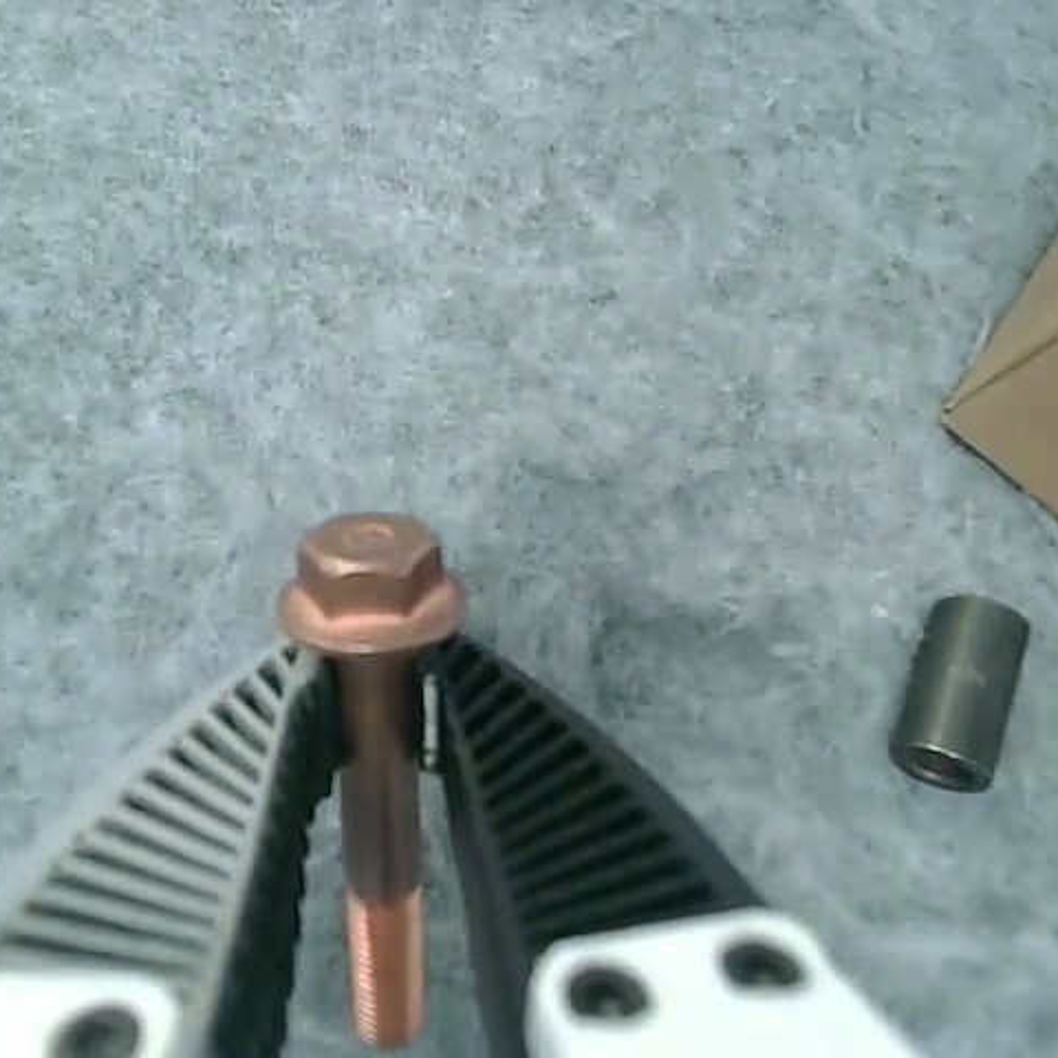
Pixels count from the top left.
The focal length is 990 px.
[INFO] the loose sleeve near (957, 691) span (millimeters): 39
